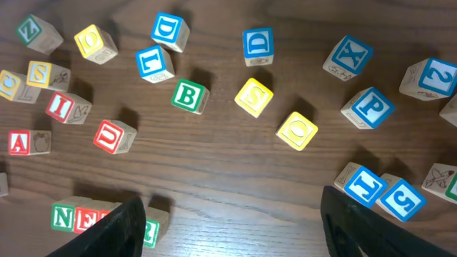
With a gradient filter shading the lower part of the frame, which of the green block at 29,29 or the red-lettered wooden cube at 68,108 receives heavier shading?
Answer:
the red-lettered wooden cube
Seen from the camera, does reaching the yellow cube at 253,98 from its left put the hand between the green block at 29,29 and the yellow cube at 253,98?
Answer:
yes
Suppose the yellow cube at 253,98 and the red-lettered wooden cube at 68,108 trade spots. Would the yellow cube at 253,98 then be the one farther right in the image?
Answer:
no
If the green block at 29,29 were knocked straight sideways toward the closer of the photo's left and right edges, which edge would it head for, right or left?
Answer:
left
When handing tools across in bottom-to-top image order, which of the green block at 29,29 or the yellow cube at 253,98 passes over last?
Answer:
the green block
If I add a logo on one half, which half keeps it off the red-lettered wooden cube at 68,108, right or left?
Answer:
right
